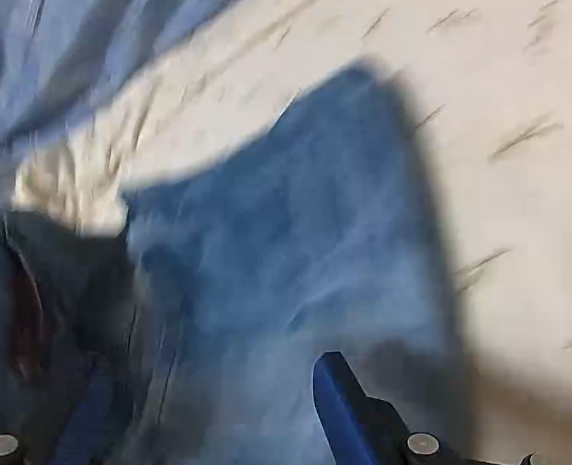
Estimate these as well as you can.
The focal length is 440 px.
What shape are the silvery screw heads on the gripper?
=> The silvery screw heads are round.
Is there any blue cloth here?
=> Yes, there is blue cloth in view.
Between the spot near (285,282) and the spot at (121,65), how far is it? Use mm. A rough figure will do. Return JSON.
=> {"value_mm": 436}
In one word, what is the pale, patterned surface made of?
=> Fabric
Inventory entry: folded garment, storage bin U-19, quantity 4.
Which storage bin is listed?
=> Bin U-19
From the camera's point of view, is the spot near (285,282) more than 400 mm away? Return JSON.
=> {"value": false}
